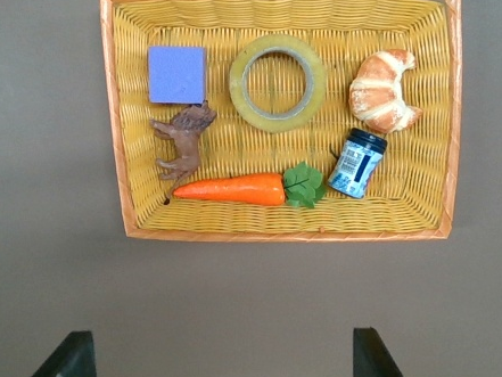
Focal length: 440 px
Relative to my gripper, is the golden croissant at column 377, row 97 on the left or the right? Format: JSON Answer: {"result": "right"}
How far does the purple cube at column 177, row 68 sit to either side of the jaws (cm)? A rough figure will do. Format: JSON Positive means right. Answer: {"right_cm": -7}
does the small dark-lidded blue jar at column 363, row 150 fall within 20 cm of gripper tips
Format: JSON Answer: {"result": false}
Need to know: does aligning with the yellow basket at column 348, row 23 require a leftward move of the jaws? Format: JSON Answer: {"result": false}
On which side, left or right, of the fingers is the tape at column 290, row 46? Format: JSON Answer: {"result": "right"}
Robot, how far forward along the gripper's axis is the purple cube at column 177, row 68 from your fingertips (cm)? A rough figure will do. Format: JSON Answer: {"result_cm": 34}
